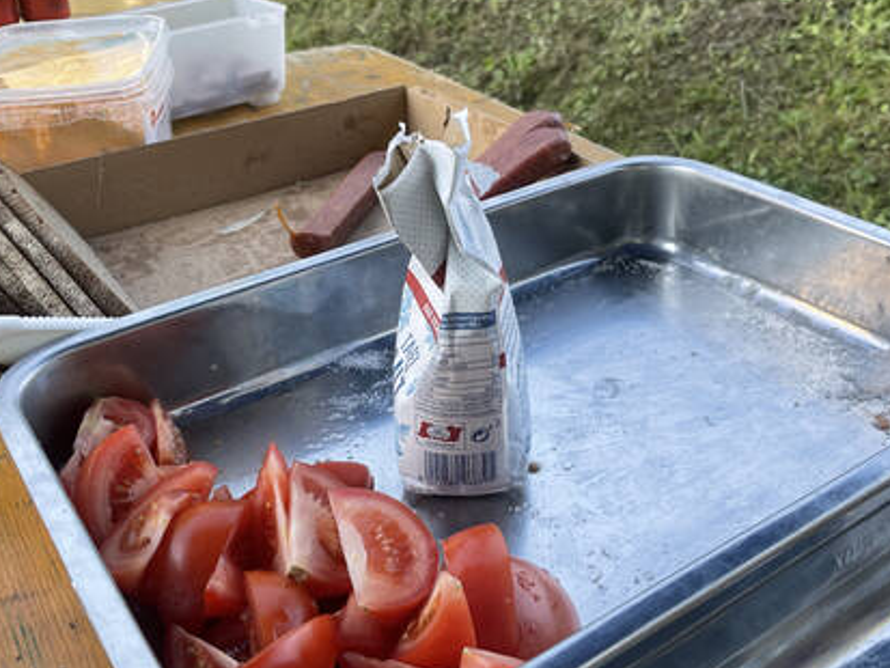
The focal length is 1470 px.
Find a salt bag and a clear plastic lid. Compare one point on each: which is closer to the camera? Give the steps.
Salt bag: pixel (451, 328), depth ≈ 68.0 cm
Clear plastic lid: pixel (61, 61), depth ≈ 106.0 cm
Depths: 68.0 < 106.0
Answer: salt bag
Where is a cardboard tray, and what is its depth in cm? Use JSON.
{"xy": [233, 190], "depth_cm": 107.8}
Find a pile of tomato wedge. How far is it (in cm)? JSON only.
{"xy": [298, 600], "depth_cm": 63.6}
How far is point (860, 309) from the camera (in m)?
0.841
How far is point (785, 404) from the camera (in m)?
0.792
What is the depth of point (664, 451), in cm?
76.4
